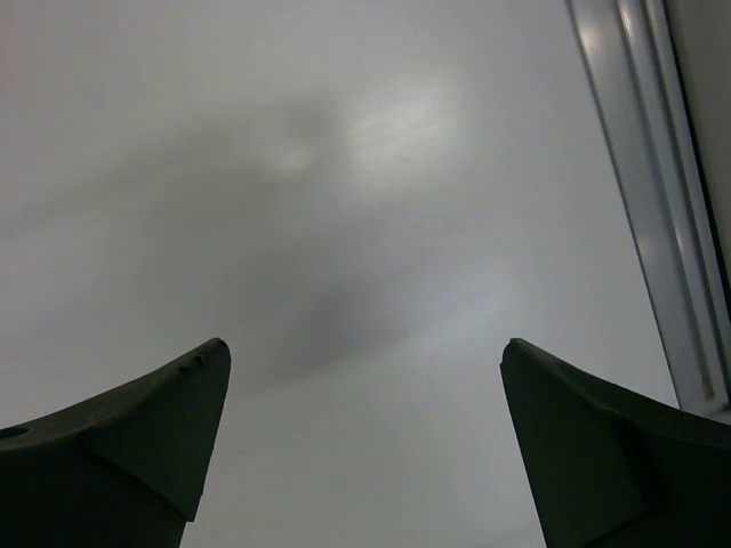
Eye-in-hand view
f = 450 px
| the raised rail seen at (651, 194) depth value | 12.1 inches |
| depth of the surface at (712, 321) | 13.5 inches |
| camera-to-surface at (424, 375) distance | 12.6 inches |
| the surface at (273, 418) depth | 12.4 inches |
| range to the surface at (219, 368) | 5.4 inches |
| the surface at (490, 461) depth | 13.6 inches |
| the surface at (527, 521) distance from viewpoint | 14.4 inches |
